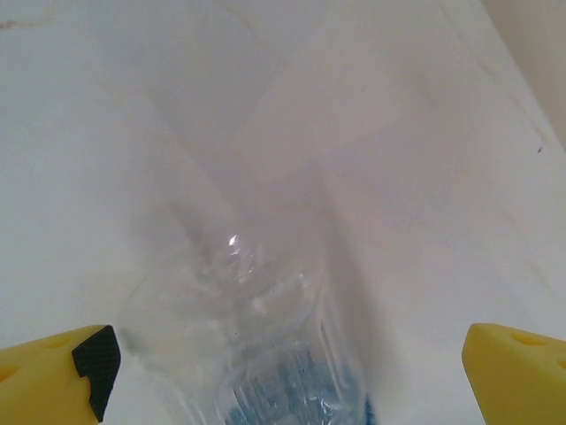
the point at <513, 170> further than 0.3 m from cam No
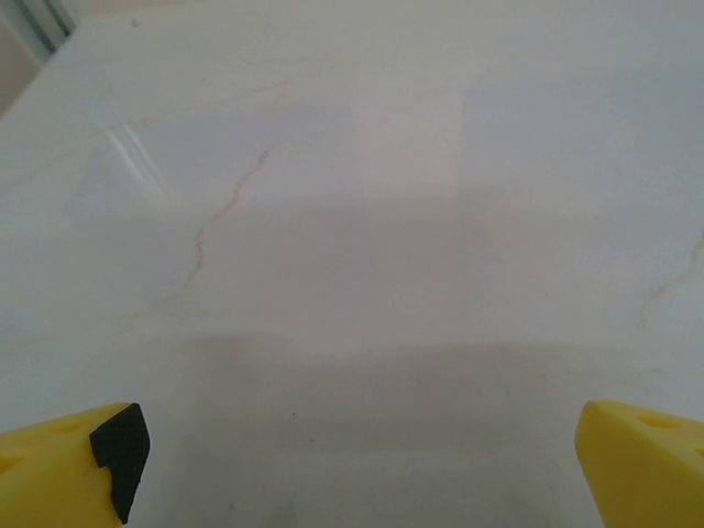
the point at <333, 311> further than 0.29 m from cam No
